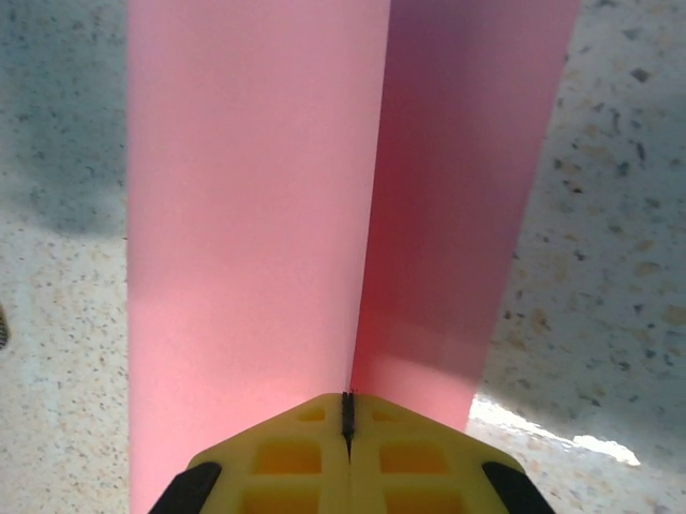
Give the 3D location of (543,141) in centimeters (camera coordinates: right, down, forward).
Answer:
(4.0, -2.4, 8.5)

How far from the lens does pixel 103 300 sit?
6.85 inches

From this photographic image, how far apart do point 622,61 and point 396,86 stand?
0.044 m

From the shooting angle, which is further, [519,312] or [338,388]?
[338,388]

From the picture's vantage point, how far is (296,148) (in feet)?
0.359

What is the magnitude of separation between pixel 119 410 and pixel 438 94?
0.184 meters

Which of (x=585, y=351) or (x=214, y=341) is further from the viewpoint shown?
(x=214, y=341)

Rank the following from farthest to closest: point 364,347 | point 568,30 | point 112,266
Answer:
point 112,266
point 364,347
point 568,30

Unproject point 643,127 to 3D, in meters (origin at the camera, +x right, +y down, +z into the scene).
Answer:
(0.055, -0.025, 0.076)

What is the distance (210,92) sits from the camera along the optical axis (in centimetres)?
12.0

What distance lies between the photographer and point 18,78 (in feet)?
0.567

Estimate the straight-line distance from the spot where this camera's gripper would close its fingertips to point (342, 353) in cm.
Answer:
2.4

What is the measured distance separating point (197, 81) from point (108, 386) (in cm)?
14.0

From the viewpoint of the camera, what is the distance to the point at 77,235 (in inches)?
6.85

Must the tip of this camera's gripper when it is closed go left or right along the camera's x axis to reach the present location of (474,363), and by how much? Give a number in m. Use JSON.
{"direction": "right", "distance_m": 0.030}

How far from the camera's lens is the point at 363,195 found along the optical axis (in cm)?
10.3

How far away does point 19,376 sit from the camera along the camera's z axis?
0.754ft

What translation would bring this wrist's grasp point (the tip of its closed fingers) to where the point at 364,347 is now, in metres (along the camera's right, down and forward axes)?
(0.004, -0.012, 0.019)

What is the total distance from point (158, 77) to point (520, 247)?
0.118 m

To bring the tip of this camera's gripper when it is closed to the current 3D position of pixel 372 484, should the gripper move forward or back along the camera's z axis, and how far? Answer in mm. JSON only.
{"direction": "back", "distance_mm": 35}

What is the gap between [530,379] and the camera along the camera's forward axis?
95 millimetres

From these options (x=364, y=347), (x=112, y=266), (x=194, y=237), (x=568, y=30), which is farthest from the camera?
(x=112, y=266)

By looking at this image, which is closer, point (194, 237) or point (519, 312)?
point (519, 312)

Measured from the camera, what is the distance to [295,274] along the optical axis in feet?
0.386

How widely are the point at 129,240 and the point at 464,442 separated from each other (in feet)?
0.455

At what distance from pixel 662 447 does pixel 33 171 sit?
236 mm

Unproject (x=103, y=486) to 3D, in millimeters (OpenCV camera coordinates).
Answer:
(-120, 113, 207)
